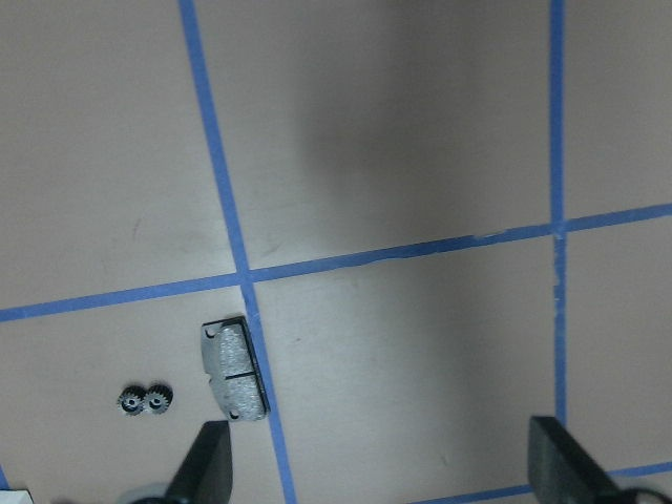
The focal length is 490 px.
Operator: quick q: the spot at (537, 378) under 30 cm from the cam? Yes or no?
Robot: No.
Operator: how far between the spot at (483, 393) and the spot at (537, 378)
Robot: About 4.6 cm.
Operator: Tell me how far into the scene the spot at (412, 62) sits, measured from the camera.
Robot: About 33.2 cm.
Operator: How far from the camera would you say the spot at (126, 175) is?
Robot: About 34.6 cm.
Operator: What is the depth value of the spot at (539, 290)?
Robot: About 38.4 cm.
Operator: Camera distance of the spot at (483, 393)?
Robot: About 40.8 cm.
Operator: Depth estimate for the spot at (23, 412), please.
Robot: About 39.7 cm.
